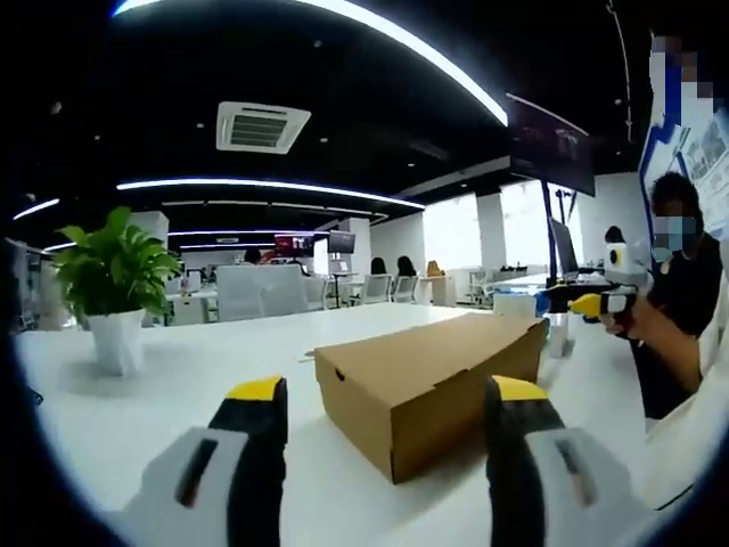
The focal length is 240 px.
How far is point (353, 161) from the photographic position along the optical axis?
11.821 feet

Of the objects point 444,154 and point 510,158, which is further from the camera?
point 444,154

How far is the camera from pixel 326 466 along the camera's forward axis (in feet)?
0.555

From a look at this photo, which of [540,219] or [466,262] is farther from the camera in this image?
[466,262]

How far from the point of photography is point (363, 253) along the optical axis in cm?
556.9

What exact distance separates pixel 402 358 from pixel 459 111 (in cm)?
325.4

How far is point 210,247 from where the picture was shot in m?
4.680

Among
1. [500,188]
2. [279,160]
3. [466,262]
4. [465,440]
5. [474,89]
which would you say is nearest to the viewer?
[465,440]

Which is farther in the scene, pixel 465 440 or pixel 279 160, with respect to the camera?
pixel 279 160

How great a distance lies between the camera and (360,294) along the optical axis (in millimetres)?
3340

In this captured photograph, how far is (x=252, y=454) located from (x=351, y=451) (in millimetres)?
192

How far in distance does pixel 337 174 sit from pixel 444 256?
9.940 ft

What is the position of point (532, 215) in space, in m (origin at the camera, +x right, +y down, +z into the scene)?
(2.962, -1.201, 3.929)

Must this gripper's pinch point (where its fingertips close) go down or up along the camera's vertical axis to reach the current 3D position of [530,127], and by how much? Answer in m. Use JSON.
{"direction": "up", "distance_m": 0.652}

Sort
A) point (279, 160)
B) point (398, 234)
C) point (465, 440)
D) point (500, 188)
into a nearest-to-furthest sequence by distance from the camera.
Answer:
point (465, 440)
point (279, 160)
point (500, 188)
point (398, 234)

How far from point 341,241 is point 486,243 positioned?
117.17 inches

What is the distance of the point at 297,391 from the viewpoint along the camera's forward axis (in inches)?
12.94

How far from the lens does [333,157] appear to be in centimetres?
339.3

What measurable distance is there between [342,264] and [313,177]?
1696mm

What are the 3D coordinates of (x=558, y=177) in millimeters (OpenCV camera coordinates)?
(749, -423, 743)

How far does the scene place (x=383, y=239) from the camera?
6.089 metres

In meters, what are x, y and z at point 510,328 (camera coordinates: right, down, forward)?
(0.178, 0.071, 0.291)

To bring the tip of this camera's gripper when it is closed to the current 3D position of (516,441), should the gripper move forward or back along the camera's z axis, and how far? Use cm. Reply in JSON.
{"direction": "back", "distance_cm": 7.0}

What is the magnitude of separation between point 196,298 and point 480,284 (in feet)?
15.943

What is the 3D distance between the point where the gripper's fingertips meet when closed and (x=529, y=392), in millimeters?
80

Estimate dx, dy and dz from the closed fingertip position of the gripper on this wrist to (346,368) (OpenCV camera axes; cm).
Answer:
(-2.9, 3.3, 8.3)

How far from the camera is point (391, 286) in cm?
354.7
